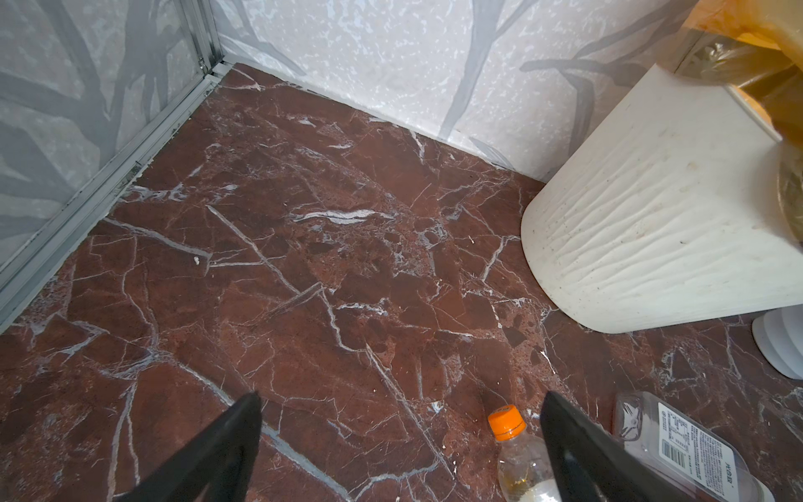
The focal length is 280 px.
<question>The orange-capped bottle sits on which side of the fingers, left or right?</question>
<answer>Right</answer>
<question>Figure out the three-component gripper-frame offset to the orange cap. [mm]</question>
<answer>Right 100 mm / down 160 mm / forward 103 mm</answer>
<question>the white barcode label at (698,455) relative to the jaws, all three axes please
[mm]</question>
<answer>Right 319 mm / down 228 mm / forward 110 mm</answer>
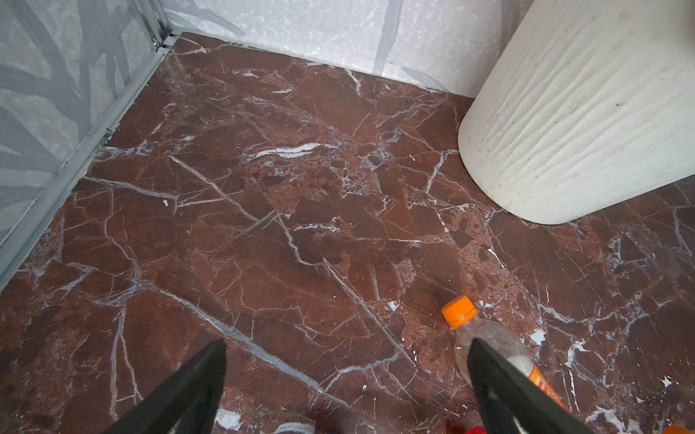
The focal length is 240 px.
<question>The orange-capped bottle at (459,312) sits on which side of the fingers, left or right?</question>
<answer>Right</answer>
